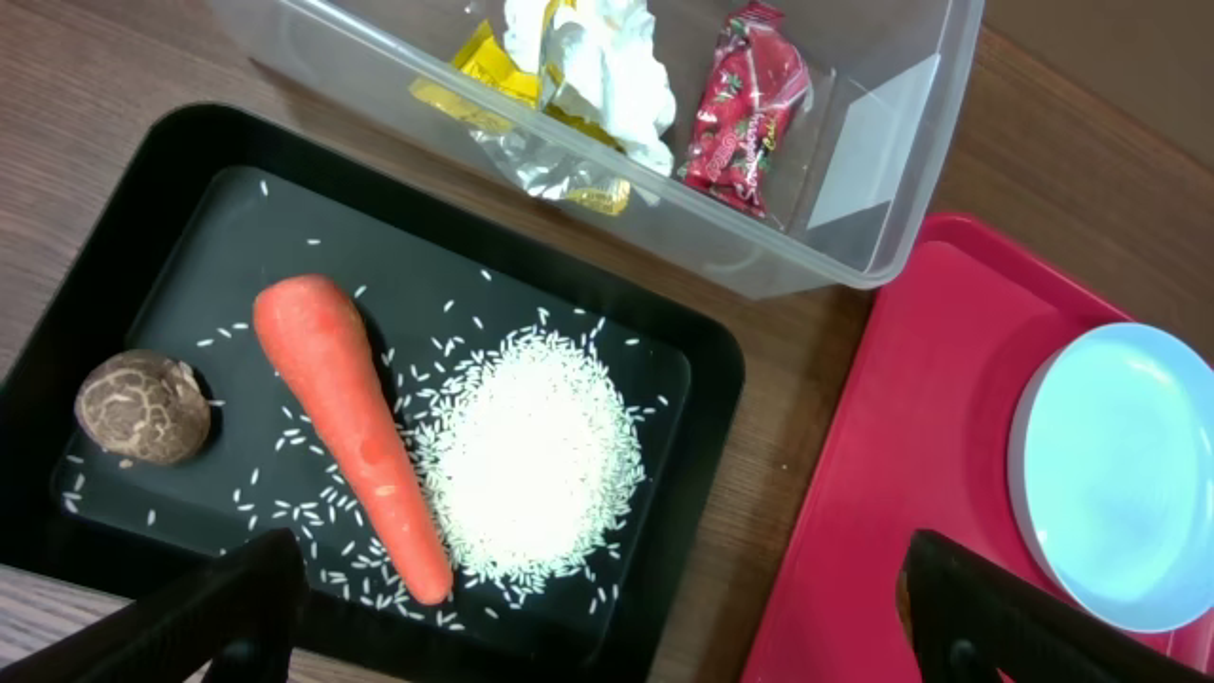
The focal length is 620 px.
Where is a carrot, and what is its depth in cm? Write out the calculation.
Position in the image: (310, 329)
Edge pixels: (285, 279), (444, 598)
Apparent size = √((444 − 285)² + (598 − 279)²) = 356 px
True size ≈ 14.8 cm
Distance from the camera = focal length × true size ÷ apparent size = 620 × 14.8 ÷ 356 = 25.8 cm
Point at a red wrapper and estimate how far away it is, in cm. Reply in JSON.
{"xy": [755, 88], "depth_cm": 32.2}
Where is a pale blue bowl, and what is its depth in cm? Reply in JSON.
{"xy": [1110, 458], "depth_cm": 39.1}
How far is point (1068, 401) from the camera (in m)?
0.39
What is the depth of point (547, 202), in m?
0.32
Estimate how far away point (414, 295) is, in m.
0.29
